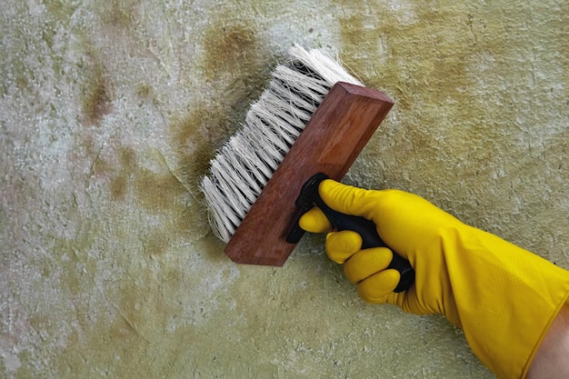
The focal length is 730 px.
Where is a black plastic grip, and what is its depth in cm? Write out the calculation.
Location: (354, 226)
Edges: (304, 185), (414, 280)
Size in the image = √((414 − 304)² + (280 − 185)²) = 145 px
Physical size ≈ 11.9 cm
Depth = focal length × physical size ÷ size in the image = 730 × 11.9 ÷ 145 = 59.9 cm
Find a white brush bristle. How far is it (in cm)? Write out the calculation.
Location: (267, 136)
Edges: (211, 224), (324, 53)
Size in the image = √((324 − 211)² + (224 − 53)²) = 205 px
Physical size ≈ 17.0 cm
Depth = focal length × physical size ÷ size in the image = 730 × 17.0 ÷ 205 = 60.5 cm
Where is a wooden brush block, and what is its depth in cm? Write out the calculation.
Location: (307, 161)
Edges: (238, 263), (369, 88)
Size in the image = √((369 − 238)² + (263 − 88)²) = 219 px
Physical size ≈ 17.7 cm
Depth = focal length × physical size ÷ size in the image = 730 × 17.7 ÷ 219 = 59.0 cm
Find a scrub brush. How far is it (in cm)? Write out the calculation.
Location: (291, 157)
Edges: (233, 259), (344, 68)
Size in the image = √((344 − 233)² + (259 − 68)²) = 221 px
Physical size ≈ 18.2 cm
Depth = focal length × physical size ÷ size in the image = 730 × 18.2 ÷ 221 = 60.1 cm
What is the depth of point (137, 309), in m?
0.67
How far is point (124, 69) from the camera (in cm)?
64.1
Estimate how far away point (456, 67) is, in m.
0.64
